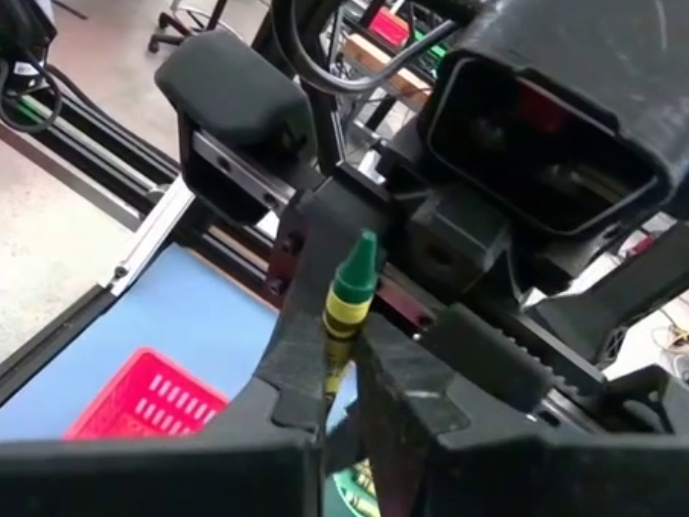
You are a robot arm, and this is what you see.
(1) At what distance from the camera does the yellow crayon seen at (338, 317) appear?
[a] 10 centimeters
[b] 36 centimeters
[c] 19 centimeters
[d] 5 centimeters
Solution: [a] 10 centimeters
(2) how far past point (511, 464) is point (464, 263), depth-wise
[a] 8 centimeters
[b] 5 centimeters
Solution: [a] 8 centimeters
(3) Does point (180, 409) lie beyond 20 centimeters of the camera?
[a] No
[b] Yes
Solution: [b] Yes
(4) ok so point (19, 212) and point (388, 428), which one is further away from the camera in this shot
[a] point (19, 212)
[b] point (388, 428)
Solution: [a] point (19, 212)
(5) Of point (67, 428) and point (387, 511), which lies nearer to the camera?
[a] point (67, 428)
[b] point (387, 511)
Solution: [b] point (387, 511)
